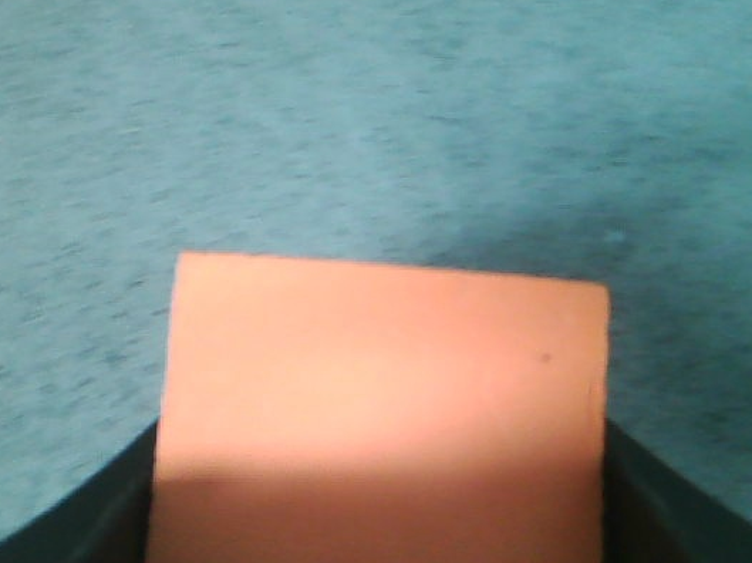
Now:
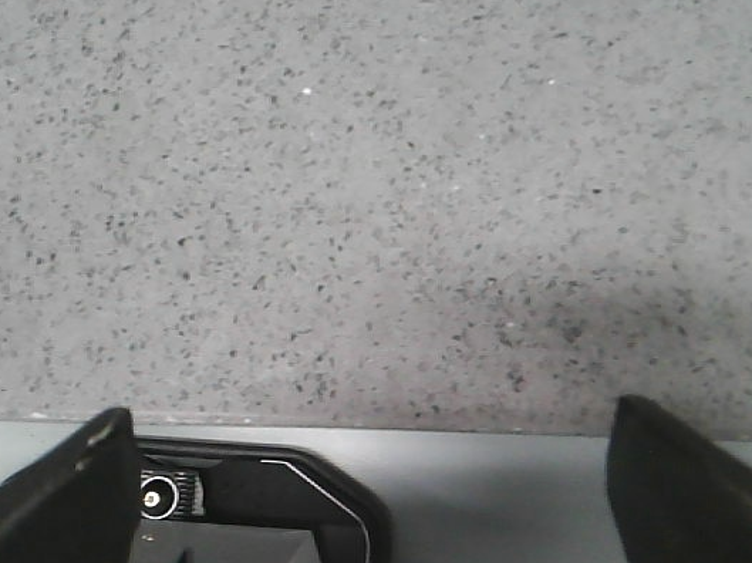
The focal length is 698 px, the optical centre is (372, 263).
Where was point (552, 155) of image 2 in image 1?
out of view
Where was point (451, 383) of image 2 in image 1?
out of view
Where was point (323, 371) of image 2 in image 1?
out of view
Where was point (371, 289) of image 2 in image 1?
out of view
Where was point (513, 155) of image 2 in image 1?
out of view
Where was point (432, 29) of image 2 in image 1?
out of view
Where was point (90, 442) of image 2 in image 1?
on the gripper
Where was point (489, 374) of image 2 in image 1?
out of view
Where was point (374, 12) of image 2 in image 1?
out of view
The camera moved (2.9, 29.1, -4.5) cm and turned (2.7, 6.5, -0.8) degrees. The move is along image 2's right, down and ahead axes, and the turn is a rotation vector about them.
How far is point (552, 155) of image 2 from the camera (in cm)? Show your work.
Match in image 1: out of view, so can't triangulate
Depth by eye ≈ 22.5 cm
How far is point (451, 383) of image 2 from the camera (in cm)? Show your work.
Match in image 1: out of view, so can't triangulate
Depth by eye ≈ 20.9 cm
